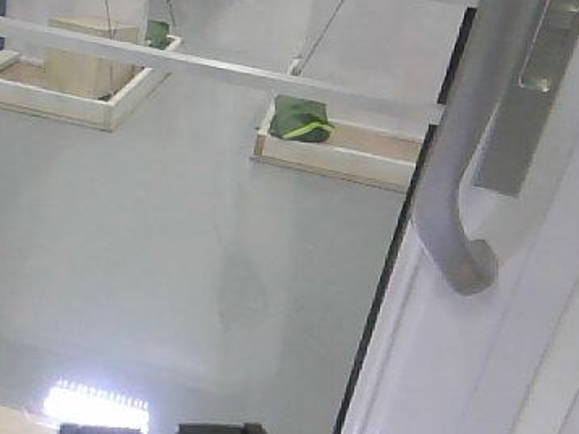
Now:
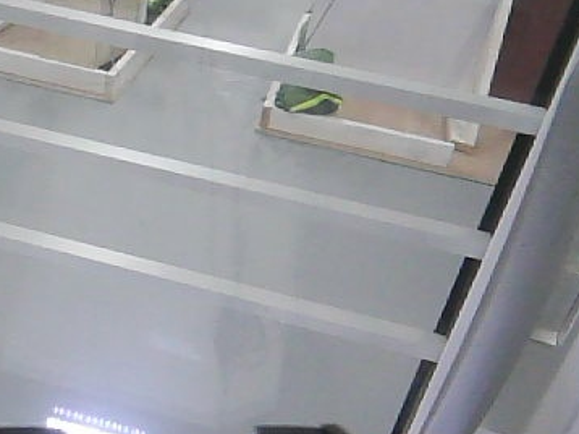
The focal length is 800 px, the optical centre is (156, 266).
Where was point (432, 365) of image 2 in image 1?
[433, 135]
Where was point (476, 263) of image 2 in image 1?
[470, 19]
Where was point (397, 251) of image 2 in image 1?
[399, 14]
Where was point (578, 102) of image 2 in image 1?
out of view
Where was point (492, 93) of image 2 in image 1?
out of view
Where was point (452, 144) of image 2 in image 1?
out of view
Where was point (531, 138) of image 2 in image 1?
out of view
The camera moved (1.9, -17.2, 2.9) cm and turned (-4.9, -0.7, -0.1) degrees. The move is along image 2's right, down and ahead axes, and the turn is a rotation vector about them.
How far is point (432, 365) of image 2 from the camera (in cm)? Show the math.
Same point in image 1: (433, 135)
Lens distortion: small
Corrected for the turn = (433, 135) rotated by (4.9, 0.7, 0.1) degrees = (449, 63)
Shift in y = 63 − 365 = -302 px
Pixels from centre = 63 − 266 = -203 px
Depth = (focal length × move down − pixels from centre × move ahead) / shift = (800 × (-17.2) − (-203) × 2.9) / (-302) = (-13760 − (-588.7)) / (-302) = -13171.3 / (-302) = 43.6 cm
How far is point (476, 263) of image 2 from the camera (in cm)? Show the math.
Same point in image 1: (470, 19)
Lens distortion: small
Corrected for the turn = (470, 19) rotated by (4.9, 0.7, 0.1) degrees = (492, -59)
Shift in y = -59 − 263 = -322 px
Pixels from centre = -59 − 266 = -325 px
Depth = (focal length × move down − pixels from centre × move ahead) / shift = (800 × (-17.2) − (-325) × 2.9) / (-322) = (-13760 − (-942.5)) / (-322) = -12817.5 / (-322) = 39.8 cm
